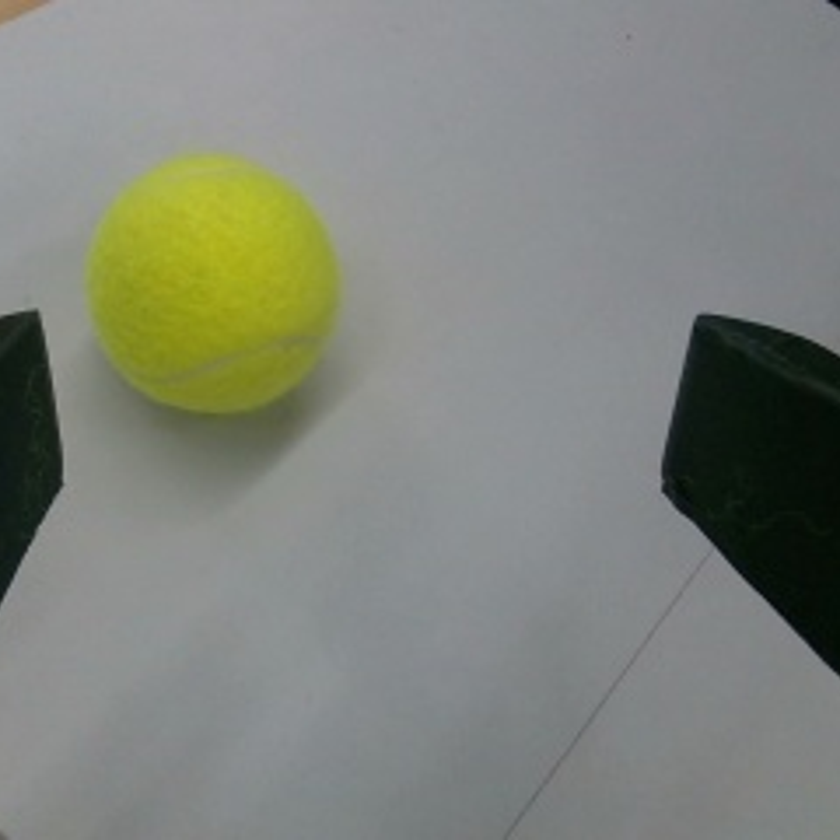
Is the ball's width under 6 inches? Yes.
